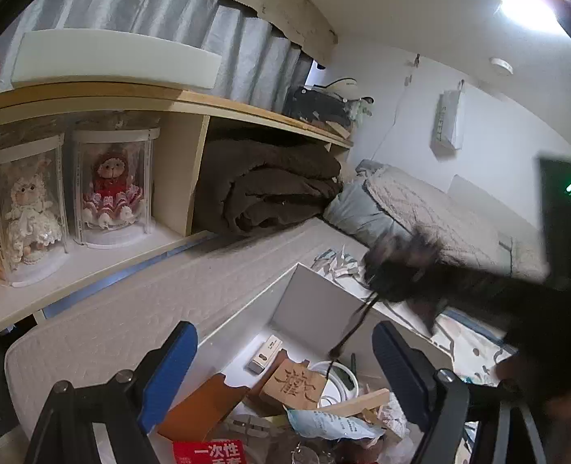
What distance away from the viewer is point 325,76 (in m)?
1.22

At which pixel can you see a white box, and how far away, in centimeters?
(314, 300), 32.9 centimeters

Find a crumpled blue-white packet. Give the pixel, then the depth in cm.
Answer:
(326, 422), 18.1 cm

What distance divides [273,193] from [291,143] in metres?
0.34

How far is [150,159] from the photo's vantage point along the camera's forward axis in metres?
0.39

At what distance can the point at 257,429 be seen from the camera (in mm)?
172

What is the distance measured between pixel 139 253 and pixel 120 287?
0.07m

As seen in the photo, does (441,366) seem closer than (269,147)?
Yes

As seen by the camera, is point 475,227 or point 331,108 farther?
point 331,108

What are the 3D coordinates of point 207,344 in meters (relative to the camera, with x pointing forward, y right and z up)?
(0.175, -0.062, -0.086)

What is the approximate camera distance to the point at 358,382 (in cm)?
29.8

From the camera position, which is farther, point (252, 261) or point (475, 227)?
point (475, 227)

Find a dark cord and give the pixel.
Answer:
(356, 324)

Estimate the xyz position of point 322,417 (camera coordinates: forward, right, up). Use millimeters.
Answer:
(188, 36, -175)

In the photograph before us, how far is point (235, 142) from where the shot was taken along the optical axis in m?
0.50

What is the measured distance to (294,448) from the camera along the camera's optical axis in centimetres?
15.3

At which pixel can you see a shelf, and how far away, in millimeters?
(94, 255), 344 millimeters

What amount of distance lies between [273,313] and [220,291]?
118 mm

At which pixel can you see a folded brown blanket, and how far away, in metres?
(273,186), 0.528 metres

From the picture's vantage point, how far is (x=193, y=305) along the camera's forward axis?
0.37 m

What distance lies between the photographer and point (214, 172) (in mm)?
443

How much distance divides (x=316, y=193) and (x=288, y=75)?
688mm

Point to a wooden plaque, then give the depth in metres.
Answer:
(295, 383), 0.251 metres
